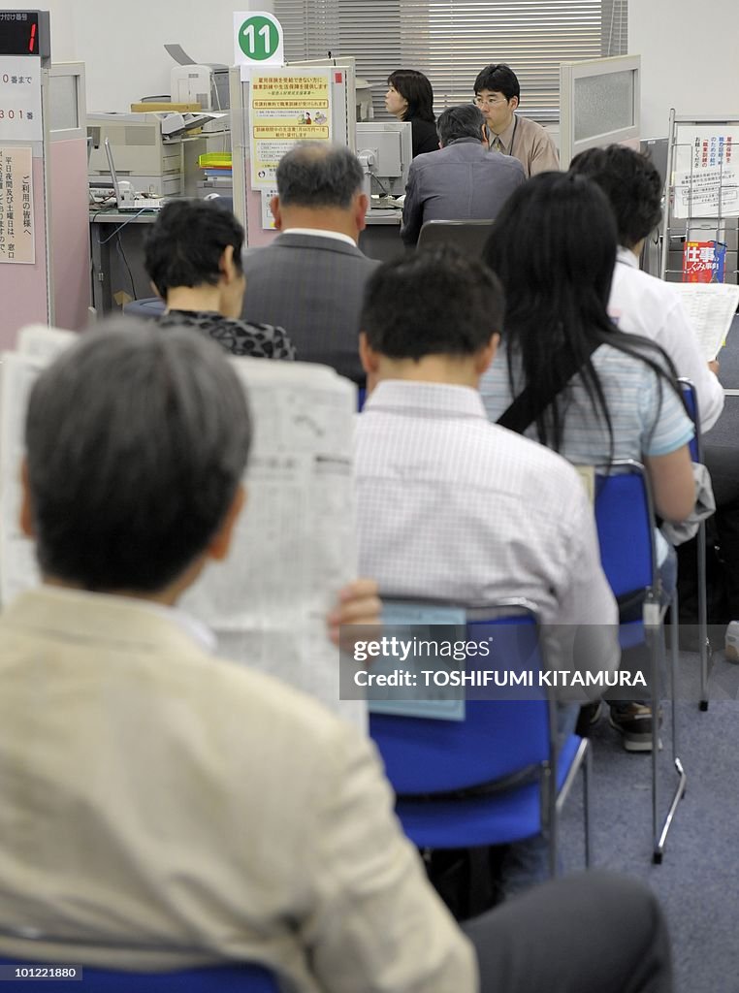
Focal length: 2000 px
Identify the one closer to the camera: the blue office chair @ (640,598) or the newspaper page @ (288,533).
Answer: the newspaper page
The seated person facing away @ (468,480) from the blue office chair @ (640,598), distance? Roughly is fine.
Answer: 0.5 metres
